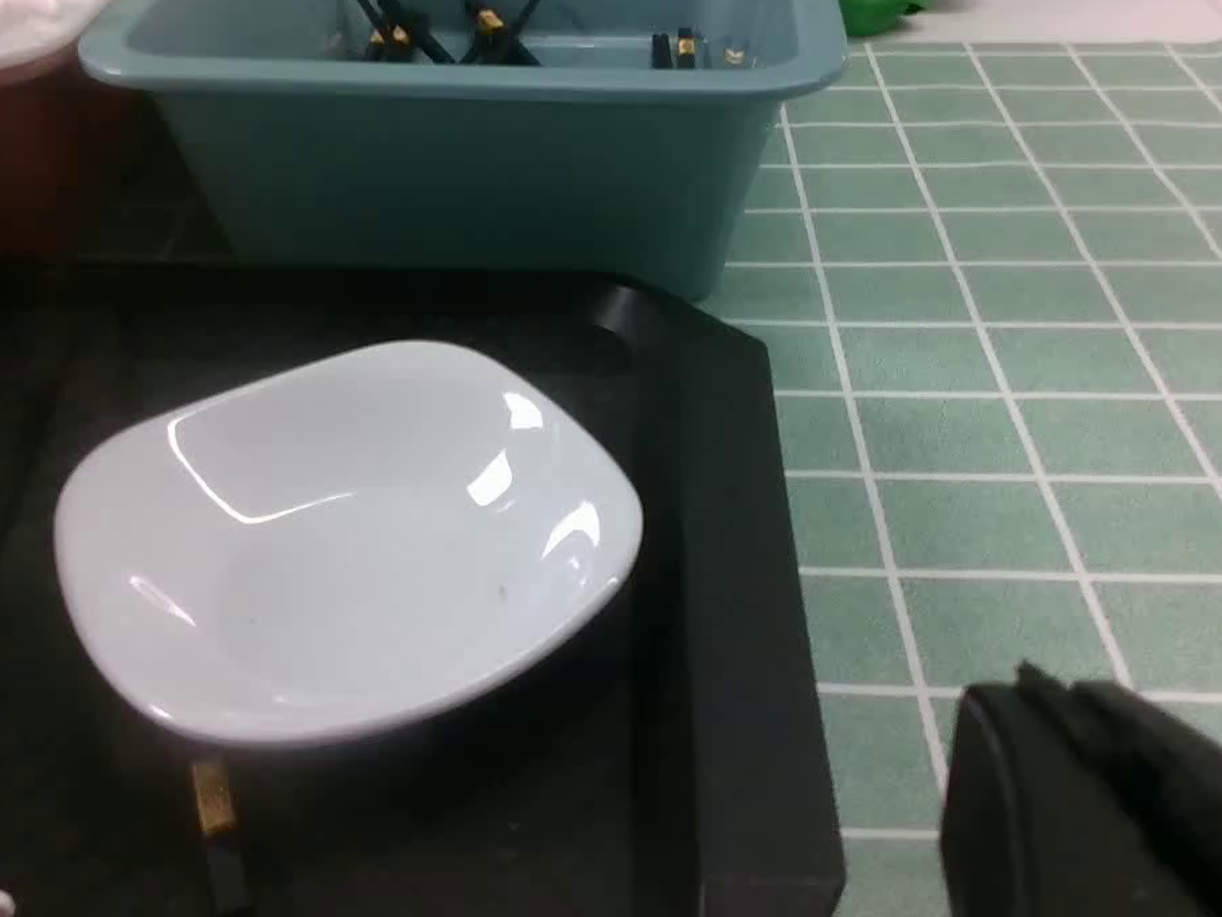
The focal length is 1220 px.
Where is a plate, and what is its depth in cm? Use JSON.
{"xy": [344, 542], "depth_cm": 31.8}
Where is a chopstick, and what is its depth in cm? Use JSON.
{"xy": [213, 811], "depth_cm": 25.6}
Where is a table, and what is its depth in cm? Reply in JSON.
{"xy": [1124, 487], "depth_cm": 33.9}
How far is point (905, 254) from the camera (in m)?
0.443
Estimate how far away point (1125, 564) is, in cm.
31.6
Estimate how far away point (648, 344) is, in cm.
37.8
